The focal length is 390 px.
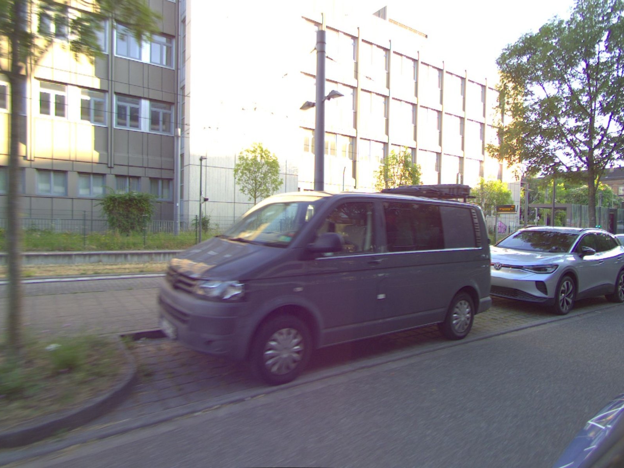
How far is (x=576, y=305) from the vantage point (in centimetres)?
828

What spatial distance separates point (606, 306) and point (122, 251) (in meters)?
15.8

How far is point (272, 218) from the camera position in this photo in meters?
4.36

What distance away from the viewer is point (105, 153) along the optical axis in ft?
80.6

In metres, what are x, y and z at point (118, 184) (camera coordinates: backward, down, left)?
(-25.61, -3.25, 13.20)

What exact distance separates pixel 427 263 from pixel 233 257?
8.39ft

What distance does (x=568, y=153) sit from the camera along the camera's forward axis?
11.0 meters

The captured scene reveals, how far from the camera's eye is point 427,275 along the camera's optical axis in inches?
195

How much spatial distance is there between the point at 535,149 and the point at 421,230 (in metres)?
8.69

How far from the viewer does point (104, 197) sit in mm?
21275

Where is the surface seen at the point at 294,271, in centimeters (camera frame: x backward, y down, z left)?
(-373, 35, 17)

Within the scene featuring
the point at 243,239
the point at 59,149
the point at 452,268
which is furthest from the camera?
the point at 59,149

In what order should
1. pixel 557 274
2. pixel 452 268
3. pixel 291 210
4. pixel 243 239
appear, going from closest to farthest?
pixel 243 239, pixel 291 210, pixel 452 268, pixel 557 274

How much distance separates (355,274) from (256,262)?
119cm

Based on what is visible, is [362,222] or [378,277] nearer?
[378,277]

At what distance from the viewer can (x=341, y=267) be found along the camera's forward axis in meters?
4.12

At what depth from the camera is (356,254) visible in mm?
4289

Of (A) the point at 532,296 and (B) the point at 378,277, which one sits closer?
(B) the point at 378,277

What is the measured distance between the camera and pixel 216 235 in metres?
4.97

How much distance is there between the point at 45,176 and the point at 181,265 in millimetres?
24743

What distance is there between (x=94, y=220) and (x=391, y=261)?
81.8ft

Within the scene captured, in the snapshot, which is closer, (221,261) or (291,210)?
(221,261)

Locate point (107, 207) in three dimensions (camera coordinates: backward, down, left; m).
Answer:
(-21.58, -1.47, 11.78)
